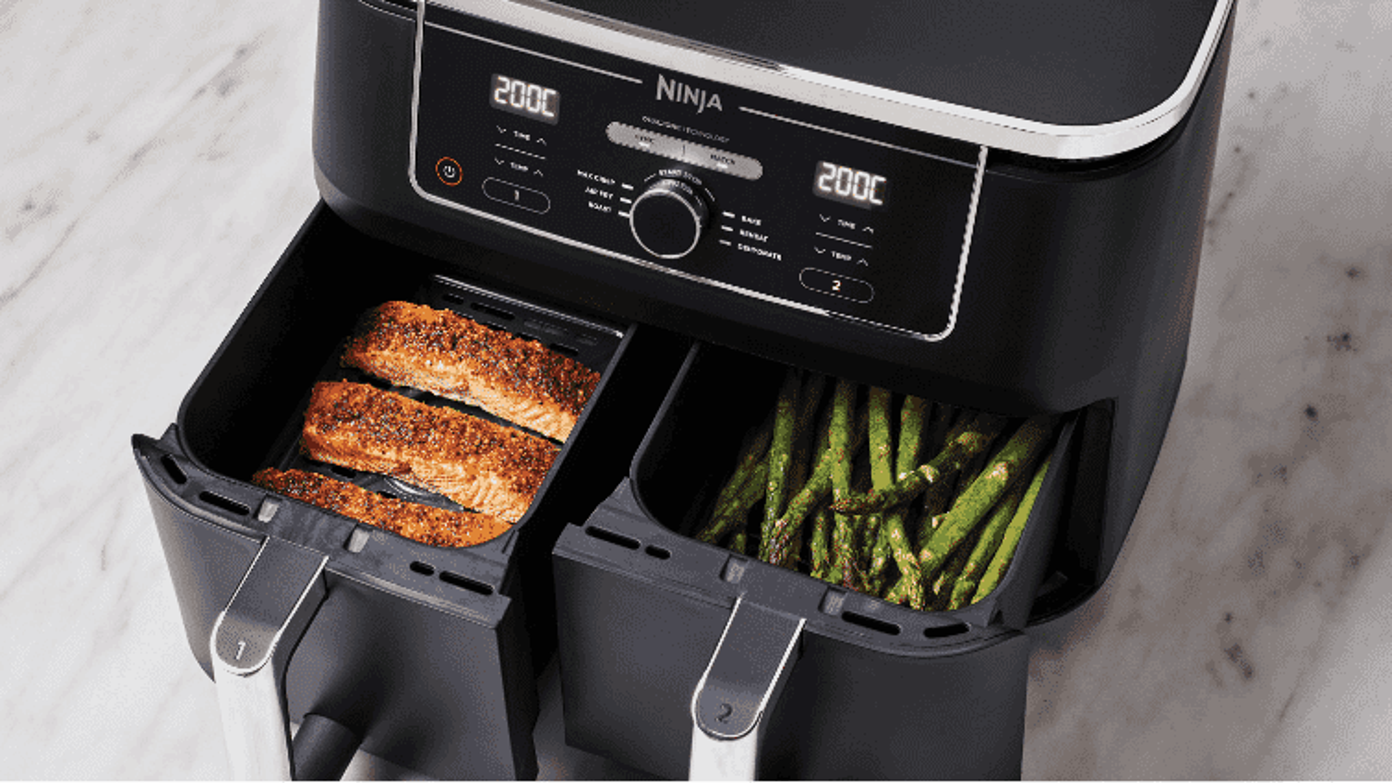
distance from pixel (x=682, y=554) to the salmon fillet at (x=473, y=366) is roughly 18.8 cm
The distance from the camera to pixel (x=1236, y=207) exceeds that to pixel (x=685, y=167) by 30.0 cm.
In camera coordinates, the salmon fillet at (x=473, y=366) has a depth of 120.7 cm.
Pixel (x=1121, y=204) lies at roughly 103.0 cm from the camera.
The photo places pixel (x=682, y=554) at a depth of 106.8 cm.
Taking depth into account, pixel (x=1121, y=204) and pixel (x=685, y=167) are 18.0 cm apart.
